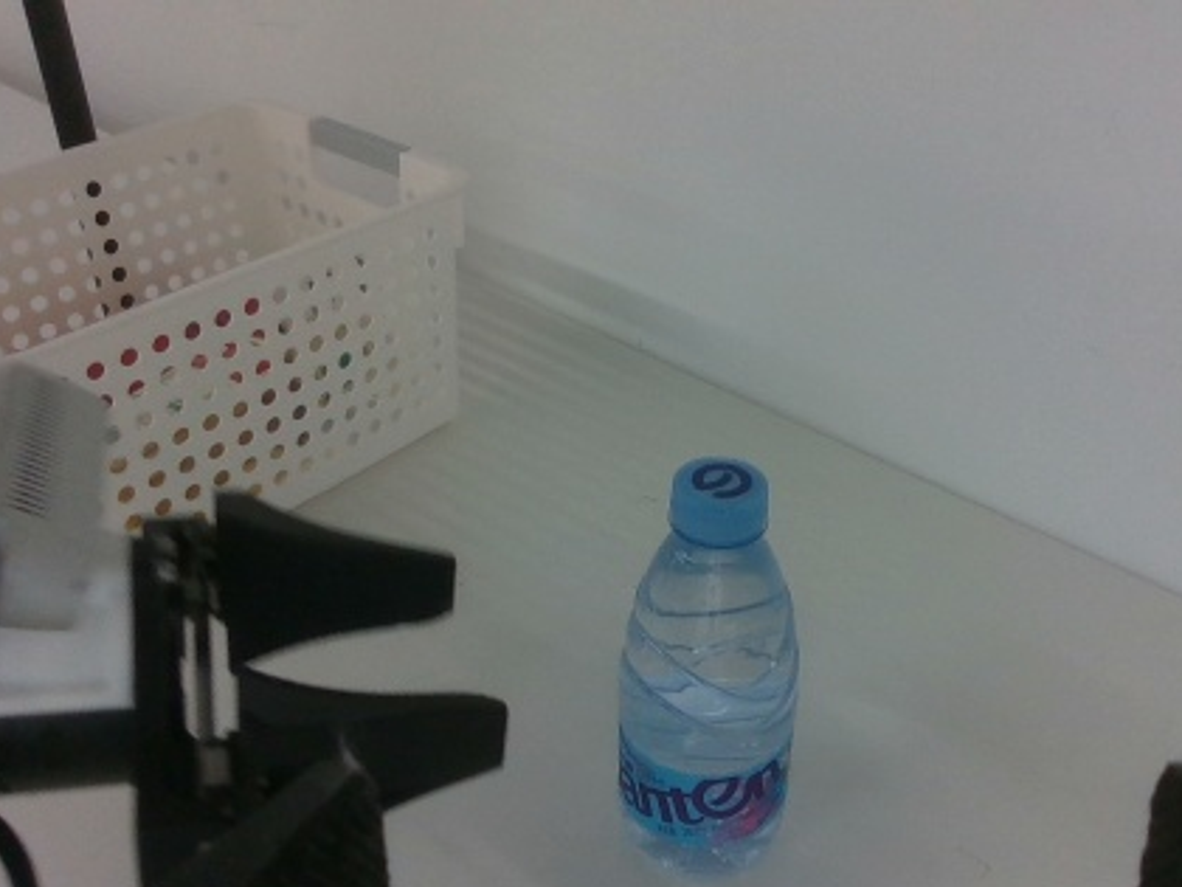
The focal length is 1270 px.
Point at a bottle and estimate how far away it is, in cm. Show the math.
Pixel: (707, 677)
Opposite edges: (620, 665), (797, 665)
Apparent span = 797 - 620 = 177 px
Physical span ≈ 6.0 cm
Distance from the camera = focal length · physical span / apparent span = 1270 · 6.0 / 177 = 43.1 cm
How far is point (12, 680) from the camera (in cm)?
29.7
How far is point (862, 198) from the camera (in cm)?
64.4
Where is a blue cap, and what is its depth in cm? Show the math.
Pixel: (719, 482)
Opposite edges: (671, 504), (766, 504)
Apparent span = 766 - 671 = 95 px
Physical span ≈ 3.0 cm
Distance from the camera = focal length · physical span / apparent span = 1270 · 3.0 / 95 = 40.1 cm
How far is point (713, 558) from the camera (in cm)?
39.6
